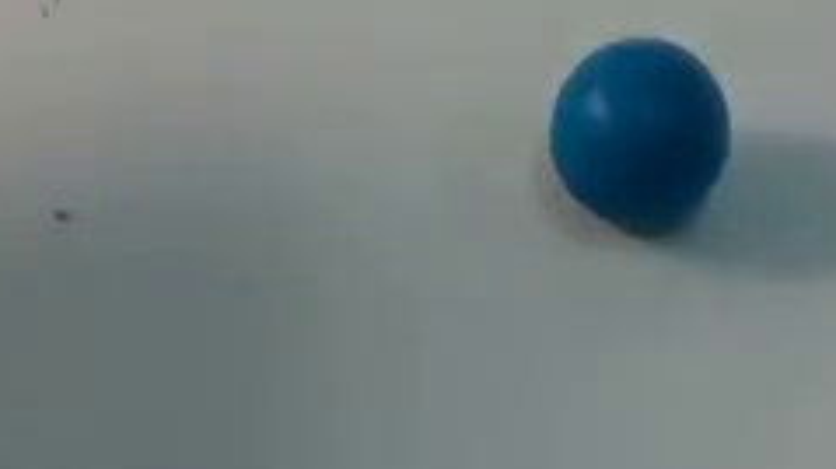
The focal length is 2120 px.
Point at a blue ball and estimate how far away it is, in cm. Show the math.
Pixel: (641, 120)
Edges: (592, 208), (689, 53)
Apparent size = √((689 − 592)² + (208 − 53)²) = 183 px
Actual size ≈ 4.2 cm
Distance = focal length × actual size ÷ apparent size = 2120 × 4.2 ÷ 183 = 48.7 cm
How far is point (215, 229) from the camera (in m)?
0.53
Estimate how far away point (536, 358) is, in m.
0.50
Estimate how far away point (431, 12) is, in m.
0.56
